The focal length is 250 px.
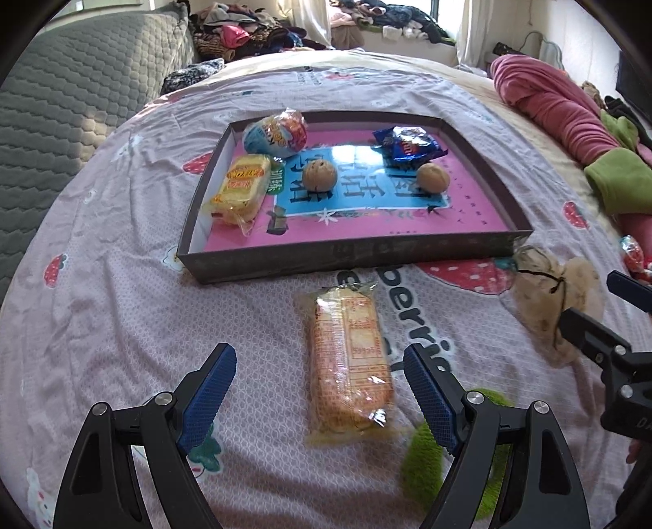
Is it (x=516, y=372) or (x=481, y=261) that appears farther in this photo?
(x=481, y=261)

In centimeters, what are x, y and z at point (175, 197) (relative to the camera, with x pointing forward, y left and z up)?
(24.1, 16.7, 9.3)

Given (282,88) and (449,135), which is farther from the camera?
(282,88)

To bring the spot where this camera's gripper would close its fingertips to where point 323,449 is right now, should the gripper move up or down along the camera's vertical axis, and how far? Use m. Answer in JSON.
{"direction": "down", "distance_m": 0.059}

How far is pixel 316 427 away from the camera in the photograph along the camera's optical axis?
4.68 inches

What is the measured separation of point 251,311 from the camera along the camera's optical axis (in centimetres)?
16.9

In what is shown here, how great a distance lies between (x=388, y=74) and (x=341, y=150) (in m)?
0.532

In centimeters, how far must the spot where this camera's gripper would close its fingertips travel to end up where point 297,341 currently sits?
2.9

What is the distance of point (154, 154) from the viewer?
0.994ft

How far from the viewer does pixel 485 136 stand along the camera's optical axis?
1.037 feet

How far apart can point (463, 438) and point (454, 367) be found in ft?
0.302

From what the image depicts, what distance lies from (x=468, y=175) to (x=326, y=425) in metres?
0.297

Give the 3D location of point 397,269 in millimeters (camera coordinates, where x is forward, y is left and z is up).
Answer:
(185, -57, 7)

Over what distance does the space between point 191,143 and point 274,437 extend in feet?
1.276

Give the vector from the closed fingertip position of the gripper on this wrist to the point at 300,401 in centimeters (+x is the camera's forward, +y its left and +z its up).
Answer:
(0.2, 1.2, -3.6)

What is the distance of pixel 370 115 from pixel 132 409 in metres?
0.375

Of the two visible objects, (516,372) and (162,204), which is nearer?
(516,372)

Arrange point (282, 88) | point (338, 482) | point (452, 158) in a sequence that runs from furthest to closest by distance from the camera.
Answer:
1. point (282, 88)
2. point (452, 158)
3. point (338, 482)

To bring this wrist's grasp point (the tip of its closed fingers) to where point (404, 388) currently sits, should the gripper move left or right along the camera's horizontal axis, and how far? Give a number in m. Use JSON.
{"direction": "right", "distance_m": 0.050}

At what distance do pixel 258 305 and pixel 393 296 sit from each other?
0.313 feet

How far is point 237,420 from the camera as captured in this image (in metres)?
0.124

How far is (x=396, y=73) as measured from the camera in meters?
0.546

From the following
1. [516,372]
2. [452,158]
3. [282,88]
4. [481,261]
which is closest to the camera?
[516,372]

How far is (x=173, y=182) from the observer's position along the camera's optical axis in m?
0.256

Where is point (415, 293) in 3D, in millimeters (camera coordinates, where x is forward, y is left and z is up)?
(174, -67, -10)

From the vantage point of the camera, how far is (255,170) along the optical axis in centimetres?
21.1

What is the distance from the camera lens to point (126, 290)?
0.171 m
